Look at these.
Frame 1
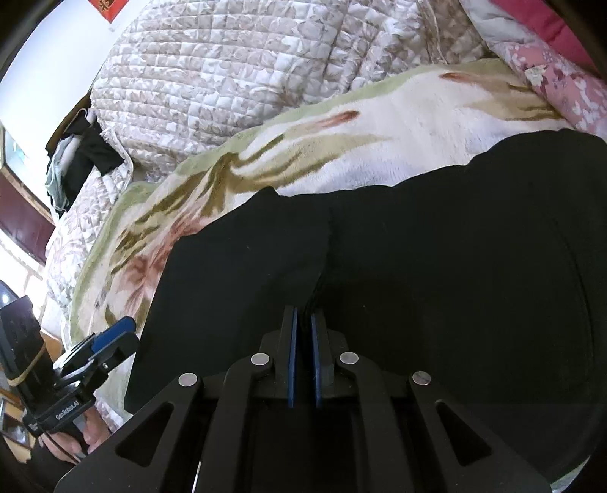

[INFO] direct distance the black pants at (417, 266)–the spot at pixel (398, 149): 11.8 cm
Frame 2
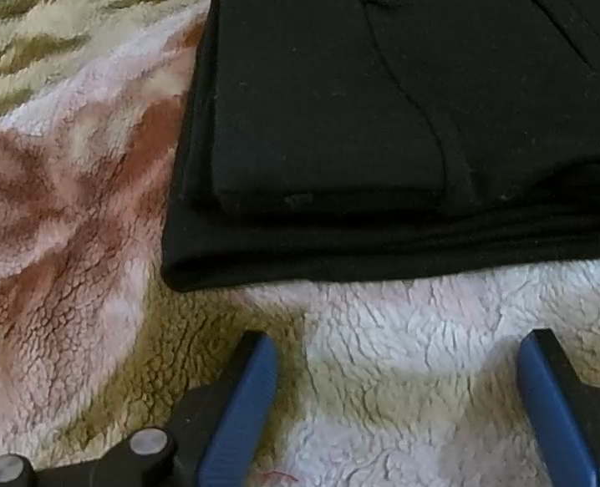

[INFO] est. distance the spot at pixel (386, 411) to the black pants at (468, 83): 8.7 cm
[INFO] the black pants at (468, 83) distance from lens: 12.8 cm
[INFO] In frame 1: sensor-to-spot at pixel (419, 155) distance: 16.3 cm
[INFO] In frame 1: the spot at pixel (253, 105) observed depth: 36.7 cm
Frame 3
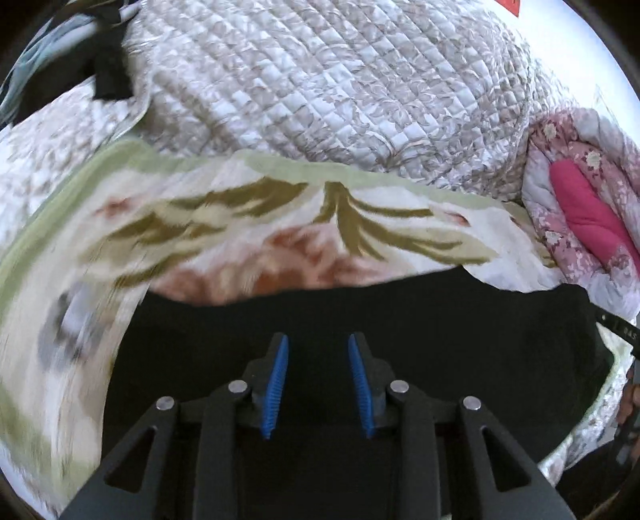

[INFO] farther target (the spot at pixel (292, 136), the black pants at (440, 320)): The spot at pixel (292, 136)
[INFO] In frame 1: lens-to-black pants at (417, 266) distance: 11.0 cm
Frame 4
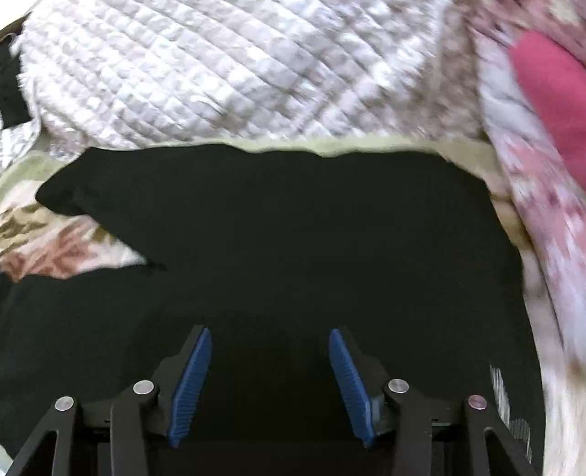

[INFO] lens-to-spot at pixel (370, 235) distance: 20.7 cm
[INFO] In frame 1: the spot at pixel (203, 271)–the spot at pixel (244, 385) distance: 14.9 cm
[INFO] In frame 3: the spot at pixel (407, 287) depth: 21.7 cm
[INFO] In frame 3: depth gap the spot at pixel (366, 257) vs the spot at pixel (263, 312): 8.2 cm
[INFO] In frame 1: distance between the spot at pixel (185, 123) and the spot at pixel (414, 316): 54.4 cm
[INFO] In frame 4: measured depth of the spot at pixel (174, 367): 8.0 cm
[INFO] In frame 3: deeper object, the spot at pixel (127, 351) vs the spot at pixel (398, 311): The spot at pixel (398, 311)
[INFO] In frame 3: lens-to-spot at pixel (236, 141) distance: 35.4 cm
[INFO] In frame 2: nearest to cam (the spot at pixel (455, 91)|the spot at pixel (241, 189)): The spot at pixel (241, 189)
